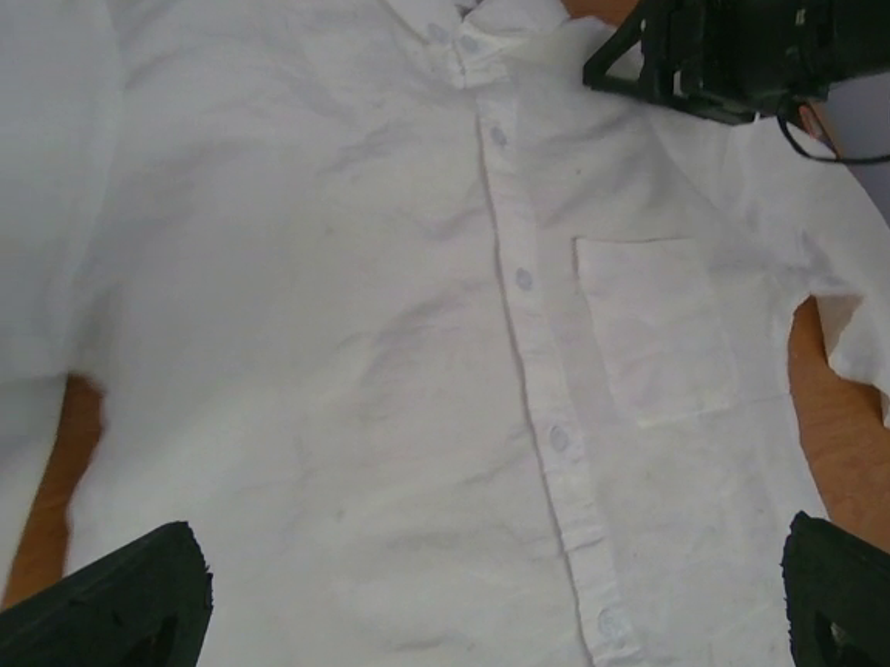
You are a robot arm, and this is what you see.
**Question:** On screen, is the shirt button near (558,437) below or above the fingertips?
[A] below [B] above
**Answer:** [B] above

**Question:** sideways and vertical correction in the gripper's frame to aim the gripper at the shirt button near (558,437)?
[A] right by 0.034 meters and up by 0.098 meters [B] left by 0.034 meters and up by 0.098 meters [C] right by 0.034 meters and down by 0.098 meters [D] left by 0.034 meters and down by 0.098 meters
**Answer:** [C] right by 0.034 meters and down by 0.098 meters

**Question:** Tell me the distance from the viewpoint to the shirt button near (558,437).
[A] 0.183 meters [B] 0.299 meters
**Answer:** [B] 0.299 meters

